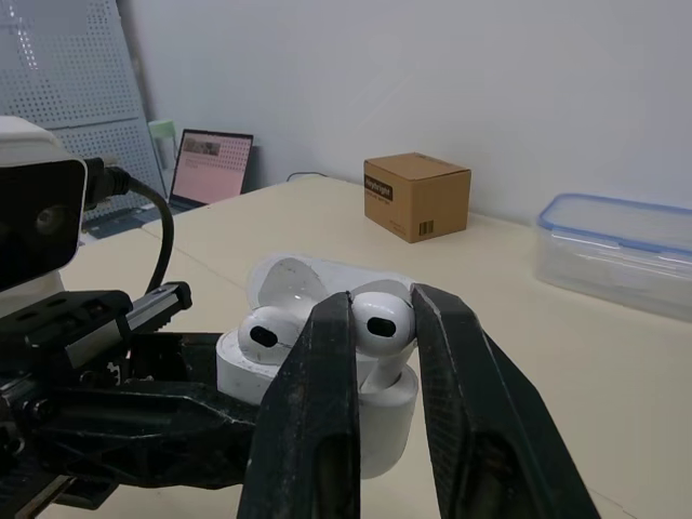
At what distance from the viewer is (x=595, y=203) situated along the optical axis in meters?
0.510

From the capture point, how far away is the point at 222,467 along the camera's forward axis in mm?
93

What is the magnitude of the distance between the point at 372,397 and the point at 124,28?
61.02 inches

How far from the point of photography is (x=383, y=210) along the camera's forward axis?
0.655 meters

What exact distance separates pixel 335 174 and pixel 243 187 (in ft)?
0.944

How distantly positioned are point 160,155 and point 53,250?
1.410 meters

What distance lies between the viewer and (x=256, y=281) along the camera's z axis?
4.59 inches

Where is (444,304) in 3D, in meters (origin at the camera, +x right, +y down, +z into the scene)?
(0.019, 0.008, 0.085)

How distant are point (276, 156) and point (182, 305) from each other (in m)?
0.898

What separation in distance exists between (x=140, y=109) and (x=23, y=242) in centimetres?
140.4

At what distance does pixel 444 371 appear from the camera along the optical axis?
0.227ft

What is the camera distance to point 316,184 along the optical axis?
2.884 ft

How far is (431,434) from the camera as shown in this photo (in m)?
0.073

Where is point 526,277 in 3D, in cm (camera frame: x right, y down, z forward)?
(21.6, 1.8, 51.3)

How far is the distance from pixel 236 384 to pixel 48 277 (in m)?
0.085

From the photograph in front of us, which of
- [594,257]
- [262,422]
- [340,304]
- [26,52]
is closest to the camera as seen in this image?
[262,422]

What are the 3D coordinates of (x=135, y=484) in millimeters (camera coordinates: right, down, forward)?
(-48, 50, 95)

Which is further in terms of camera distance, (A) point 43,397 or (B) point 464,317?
(A) point 43,397

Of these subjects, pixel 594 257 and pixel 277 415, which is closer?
pixel 277 415

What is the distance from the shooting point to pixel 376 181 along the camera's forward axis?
652 mm

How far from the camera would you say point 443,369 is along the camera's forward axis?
2.76 inches

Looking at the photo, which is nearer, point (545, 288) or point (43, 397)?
point (43, 397)

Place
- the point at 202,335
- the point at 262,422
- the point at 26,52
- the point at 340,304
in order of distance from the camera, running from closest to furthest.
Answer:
the point at 262,422
the point at 340,304
the point at 202,335
the point at 26,52
